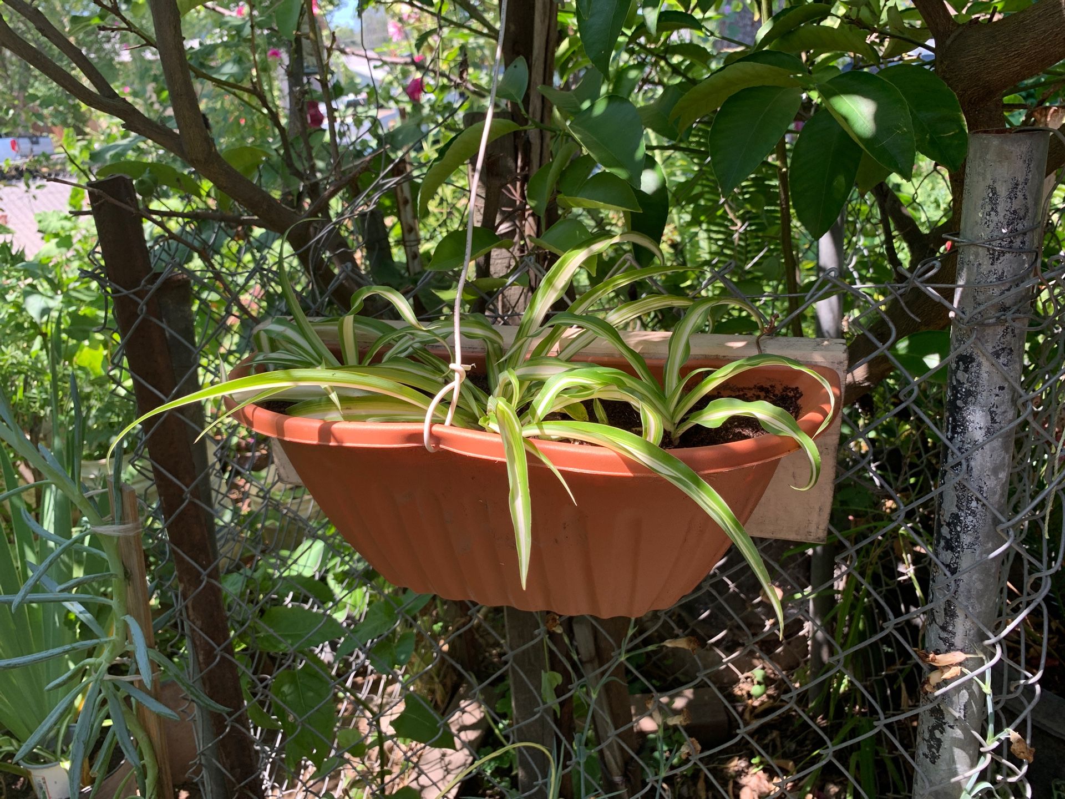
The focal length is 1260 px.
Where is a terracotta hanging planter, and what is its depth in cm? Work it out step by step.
Position in the image: (571, 541)
Opposite edges: (315, 499), (754, 507)
Apparent size = √((754 − 315)² + (507 − 499)²) = 439 px
True size ≈ 29.0 cm
Distance from the camera = focal length × true size ÷ apparent size = 1260 × 29.0 ÷ 439 = 83.2 cm
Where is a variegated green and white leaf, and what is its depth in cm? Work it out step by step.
Position in the image: (290, 383)
Opposite edges: (117, 437), (421, 392)
Apparent size = √((421 − 117)² + (437 − 392)²) = 307 px
True size ≈ 20.1 cm
Distance from the camera = focal length × true size ÷ apparent size = 1260 × 20.1 ÷ 307 = 82.5 cm
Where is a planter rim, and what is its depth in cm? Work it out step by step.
Position in the image: (551, 450)
Opposite edges: (227, 407), (836, 411)
Apparent size = √((836 − 227)² + (411 − 407)²) = 609 px
True size ≈ 37.7 cm
Distance from the camera = focal length × true size ÷ apparent size = 1260 × 37.7 ÷ 609 = 78.0 cm
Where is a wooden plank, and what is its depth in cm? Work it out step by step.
Position in the image: (794, 466)
Opposite edges: (325, 330), (832, 466)
Apparent size = √((832 − 325)² + (466 − 330)²) = 525 px
True size ≈ 37.9 cm
Distance from the camera = focal length × true size ÷ apparent size = 1260 × 37.9 ÷ 525 = 91.0 cm
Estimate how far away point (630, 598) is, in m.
0.86
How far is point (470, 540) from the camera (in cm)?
84.9
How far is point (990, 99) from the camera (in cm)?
90.3
